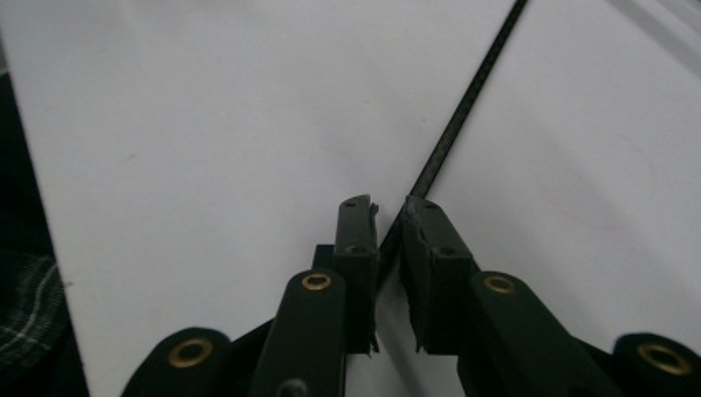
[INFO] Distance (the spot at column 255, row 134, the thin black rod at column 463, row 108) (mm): 77
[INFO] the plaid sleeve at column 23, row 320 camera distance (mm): 185
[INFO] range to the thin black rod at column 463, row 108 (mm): 132
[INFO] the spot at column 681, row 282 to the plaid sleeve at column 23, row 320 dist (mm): 282
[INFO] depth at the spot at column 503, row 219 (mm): 116
